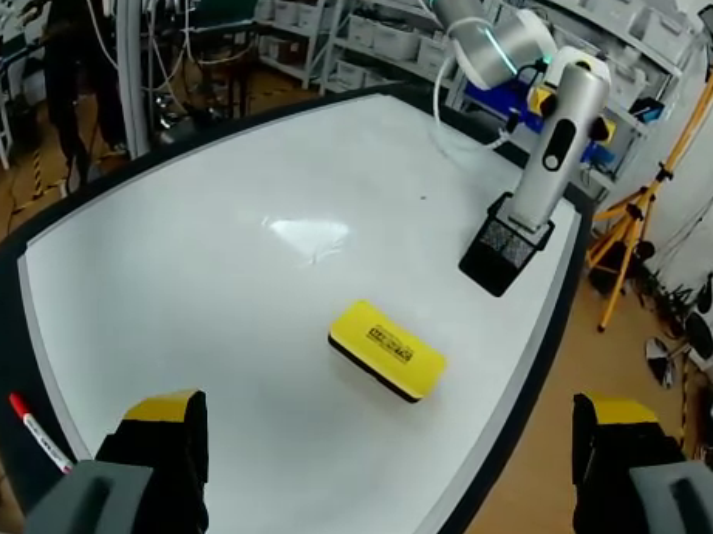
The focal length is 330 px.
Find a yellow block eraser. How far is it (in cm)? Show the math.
Location: (407, 366)
Endpoints: (339, 317), (434, 384)
Apparent span = √((434 - 339)² + (384 - 317)²) = 116 px
True span ≈ 10.8 cm
Distance from the camera = focal length · true span / apparent span = 330 · 10.8 / 116 = 30.7 cm
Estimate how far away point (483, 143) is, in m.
0.737
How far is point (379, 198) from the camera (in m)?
0.481
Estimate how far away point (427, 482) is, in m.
0.234
